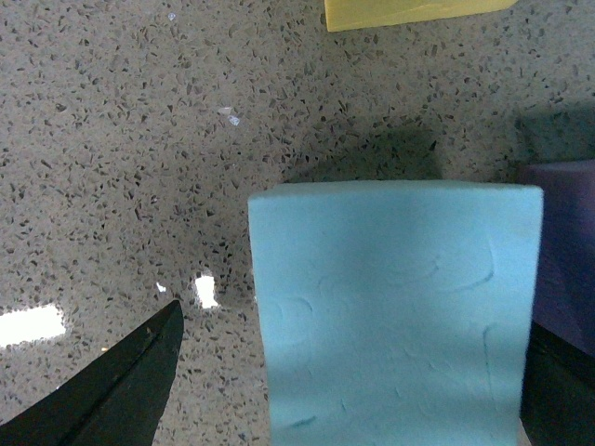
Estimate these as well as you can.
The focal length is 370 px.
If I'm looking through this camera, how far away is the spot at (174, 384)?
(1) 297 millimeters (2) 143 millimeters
2
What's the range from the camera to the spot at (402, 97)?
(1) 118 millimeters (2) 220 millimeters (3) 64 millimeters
1
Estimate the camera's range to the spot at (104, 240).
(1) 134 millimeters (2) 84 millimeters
1
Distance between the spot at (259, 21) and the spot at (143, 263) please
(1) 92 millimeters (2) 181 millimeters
1
